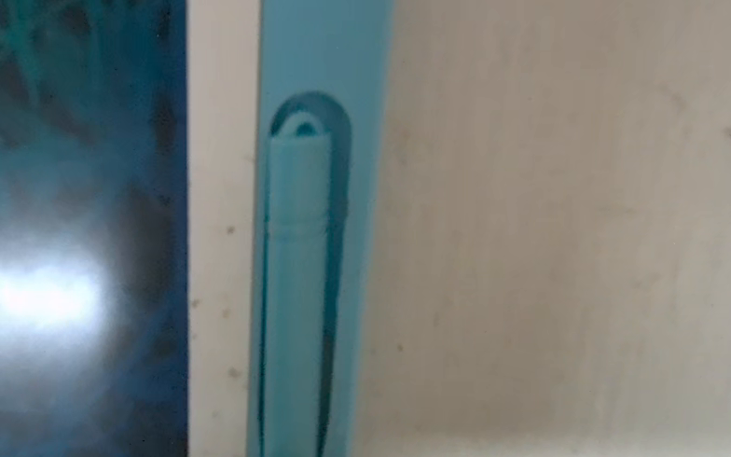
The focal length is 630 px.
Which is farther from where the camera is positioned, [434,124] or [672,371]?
[672,371]

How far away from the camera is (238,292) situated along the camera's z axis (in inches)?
3.41

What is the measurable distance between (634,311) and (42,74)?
3.47 inches

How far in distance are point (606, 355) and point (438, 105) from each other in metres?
0.045

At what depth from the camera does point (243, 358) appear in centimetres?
9.0

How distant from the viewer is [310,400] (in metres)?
0.094

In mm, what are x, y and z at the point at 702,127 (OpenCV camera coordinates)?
(44, -13, 91)

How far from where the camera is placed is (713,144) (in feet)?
0.304

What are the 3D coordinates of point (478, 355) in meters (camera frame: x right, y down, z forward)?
(0.016, 0.017, 0.099)

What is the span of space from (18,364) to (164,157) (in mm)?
36

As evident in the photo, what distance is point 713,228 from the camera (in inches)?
3.82

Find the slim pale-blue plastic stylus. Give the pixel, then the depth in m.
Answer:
(296, 311), 0.089 m

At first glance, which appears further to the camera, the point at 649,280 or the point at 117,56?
the point at 649,280

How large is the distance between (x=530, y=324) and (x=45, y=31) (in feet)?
0.252

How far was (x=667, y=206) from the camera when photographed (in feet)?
0.311

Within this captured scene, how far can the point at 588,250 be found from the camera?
95 mm

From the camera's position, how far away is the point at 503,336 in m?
0.098
